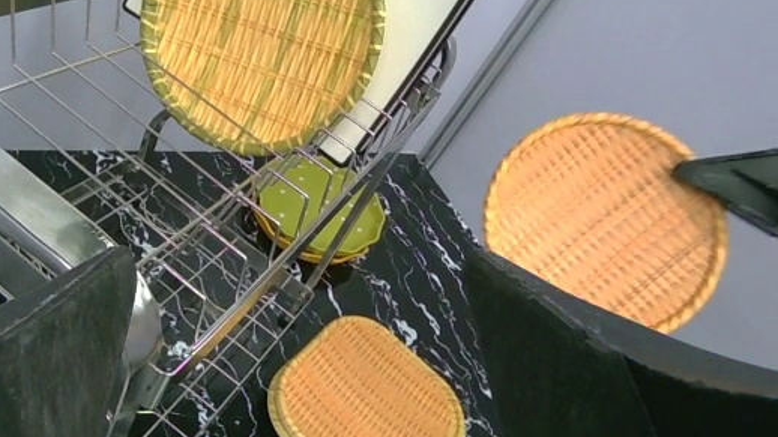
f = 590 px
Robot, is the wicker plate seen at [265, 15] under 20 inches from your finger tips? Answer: Yes.
